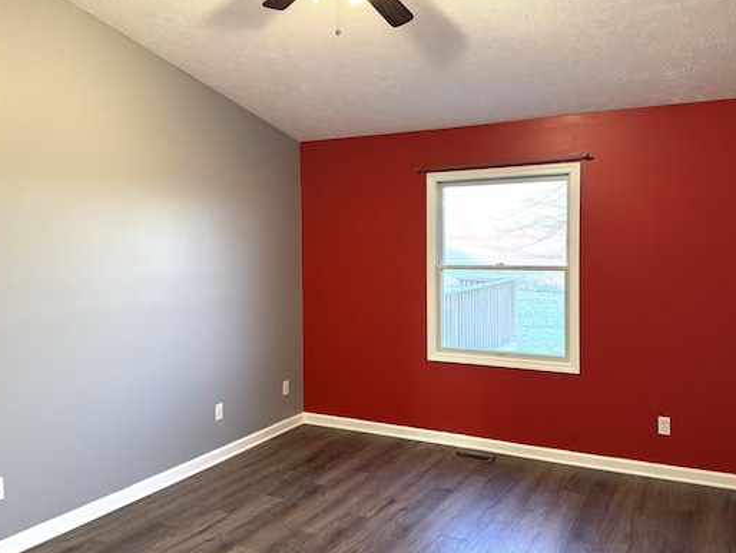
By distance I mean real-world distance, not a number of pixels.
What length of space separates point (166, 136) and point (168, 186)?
1.04 ft

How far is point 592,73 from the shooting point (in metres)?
3.32

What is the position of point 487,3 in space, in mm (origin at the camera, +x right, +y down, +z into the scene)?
(571, -1303, 2747)

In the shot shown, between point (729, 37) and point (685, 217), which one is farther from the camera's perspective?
point (685, 217)

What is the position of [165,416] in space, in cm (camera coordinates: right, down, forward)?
(-129, 89, 373)

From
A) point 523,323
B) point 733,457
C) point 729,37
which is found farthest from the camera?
point 523,323

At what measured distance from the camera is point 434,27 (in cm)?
300

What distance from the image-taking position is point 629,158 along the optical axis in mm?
3736

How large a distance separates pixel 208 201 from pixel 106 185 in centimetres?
78

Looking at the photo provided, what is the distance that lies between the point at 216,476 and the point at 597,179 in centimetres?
319

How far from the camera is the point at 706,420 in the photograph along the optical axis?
3.60m

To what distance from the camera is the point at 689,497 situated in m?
3.43

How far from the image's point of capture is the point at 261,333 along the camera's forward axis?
454 cm

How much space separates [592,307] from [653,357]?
485 millimetres

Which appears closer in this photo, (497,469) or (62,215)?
(62,215)

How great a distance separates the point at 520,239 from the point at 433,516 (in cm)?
198

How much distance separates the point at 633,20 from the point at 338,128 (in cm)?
236

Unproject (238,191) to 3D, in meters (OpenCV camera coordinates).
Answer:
(-0.95, -0.63, 4.27)

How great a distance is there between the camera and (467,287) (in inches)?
174

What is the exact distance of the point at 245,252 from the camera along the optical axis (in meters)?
4.37

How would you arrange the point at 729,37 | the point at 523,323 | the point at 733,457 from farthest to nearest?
the point at 523,323
the point at 733,457
the point at 729,37

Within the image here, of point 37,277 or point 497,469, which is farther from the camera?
point 497,469

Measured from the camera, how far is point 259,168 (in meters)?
4.48
